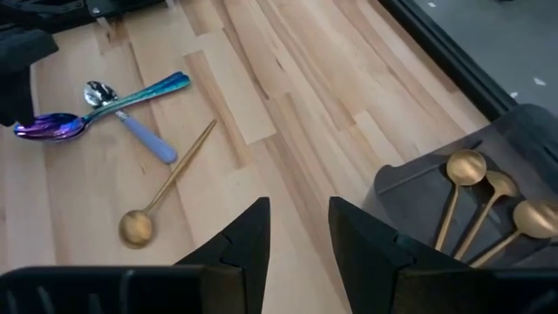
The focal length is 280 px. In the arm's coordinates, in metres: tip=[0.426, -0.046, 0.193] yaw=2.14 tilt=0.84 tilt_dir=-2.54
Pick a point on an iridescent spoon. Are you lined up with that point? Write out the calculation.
Iridescent spoon: pixel (96, 113)
Spot straight below the gripper: (295, 268)
Offset right in the picture ~ -0.249 m
Offset up in the picture ~ 0.182 m
Picture right, in the arm's axes = (cos(yaw), sin(yaw)) = (cos(2.14), sin(2.14)) = (-0.539, 0.842)
Picture up, in the arm's axes = (-sin(yaw), cos(yaw)) = (-0.842, -0.539)
Move = offset right * picture right + offset up * picture up = -0.249 * (-0.539, 0.842) + 0.182 * (-0.842, -0.539) = (-0.019, -0.308) m
New position = tip + move = (0.426, -0.046) + (-0.019, -0.308) = (0.407, -0.354) m
Distance to move = sqrt((-0.019)**2 + (-0.308)**2) = 0.309 m
Lined up (within 0.02 m)? 0.309 >= 0.02, so no
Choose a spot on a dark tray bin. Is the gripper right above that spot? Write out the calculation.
Dark tray bin: pixel (437, 188)
Spot straight below the gripper: (295, 268)
Offset right in the picture ~ 0.161 m
Offset up in the picture ~ 0.083 m
Picture right, in the arm's axes = (cos(yaw), sin(yaw)) = (cos(2.14), sin(2.14)) = (-0.539, 0.842)
Picture up, in the arm's axes = (-sin(yaw), cos(yaw)) = (-0.842, -0.539)
Move = offset right * picture right + offset up * picture up = 0.161 * (-0.539, 0.842) + 0.083 * (-0.842, -0.539) = (-0.157, 0.091) m
New position = tip + move = (0.426, -0.046) + (-0.157, 0.091) = (0.269, 0.045) m
Distance to move = sqrt((-0.157)**2 + 0.091**2) = 0.181 m
Lined up (within 0.02 m)? 0.181 >= 0.02, so no
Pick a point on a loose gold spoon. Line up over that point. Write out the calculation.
Loose gold spoon: pixel (137, 228)
Spot straight below the gripper: (295, 268)
Offset right in the picture ~ -0.165 m
Offset up in the picture ~ 0.038 m
Picture right, in the arm's axes = (cos(yaw), sin(yaw)) = (cos(2.14), sin(2.14)) = (-0.539, 0.842)
Picture up, in the arm's axes = (-sin(yaw), cos(yaw)) = (-0.842, -0.539)
Move = offset right * picture right + offset up * picture up = -0.165 * (-0.539, 0.842) + 0.038 * (-0.842, -0.539) = (0.057, -0.159) m
New position = tip + move = (0.426, -0.046) + (0.057, -0.159) = (0.483, -0.205) m
Distance to move = sqrt(0.057**2 + (-0.159)**2) = 0.169 m
Lined up before moving (within 0.02 m)? 0.169 >= 0.02, so no
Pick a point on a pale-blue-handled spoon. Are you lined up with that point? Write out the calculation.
Pale-blue-handled spoon: pixel (131, 122)
Spot straight below the gripper: (295, 268)
Offset right in the picture ~ -0.202 m
Offset up in the picture ~ 0.169 m
Picture right, in the arm's axes = (cos(yaw), sin(yaw)) = (cos(2.14), sin(2.14)) = (-0.539, 0.842)
Picture up, in the arm's axes = (-sin(yaw), cos(yaw)) = (-0.842, -0.539)
Move = offset right * picture right + offset up * picture up = -0.202 * (-0.539, 0.842) + 0.169 * (-0.842, -0.539) = (-0.033, -0.261) m
New position = tip + move = (0.426, -0.046) + (-0.033, -0.261) = (0.393, -0.307) m
Distance to move = sqrt((-0.033)**2 + (-0.261)**2) = 0.263 m
Lined up (within 0.02 m)? 0.263 >= 0.02, so no
